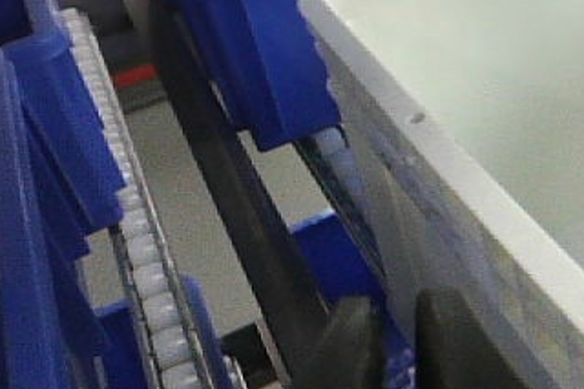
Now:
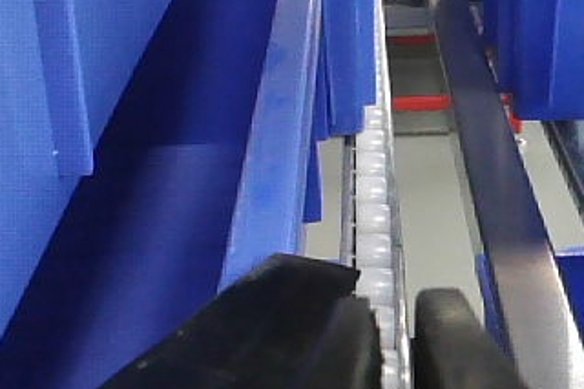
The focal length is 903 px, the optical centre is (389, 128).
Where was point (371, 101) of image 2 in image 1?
[121, 184]
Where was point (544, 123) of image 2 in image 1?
[288, 141]
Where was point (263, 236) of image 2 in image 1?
out of view
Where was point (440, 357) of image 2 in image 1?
on the gripper
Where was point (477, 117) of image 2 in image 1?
[222, 175]
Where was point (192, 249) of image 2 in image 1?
out of view
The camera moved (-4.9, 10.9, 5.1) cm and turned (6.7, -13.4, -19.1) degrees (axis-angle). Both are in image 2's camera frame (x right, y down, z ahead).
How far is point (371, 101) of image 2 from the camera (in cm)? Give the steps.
In image 1: (121, 184)
Lens distortion: small
Without the rotation = (121, 184) rotated by (-6.7, 13.4, 19.1) degrees = (314, 231)
Disparity in y = 231 − 101 = 130 px
Pixels from centre = 231 − 128 = 103 px
Depth = (focal length × move down − pixels from centre × move ahead) / disparity = (903 × 10.9 − 103 × 5.1) / 130 = (9842.7 − 525.3) / 130 = 9317.4 / 130 = 71.7 cm
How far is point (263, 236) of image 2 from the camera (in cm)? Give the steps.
In image 1: out of view, so can't triangulate
Depth ≈ 25.0 cm
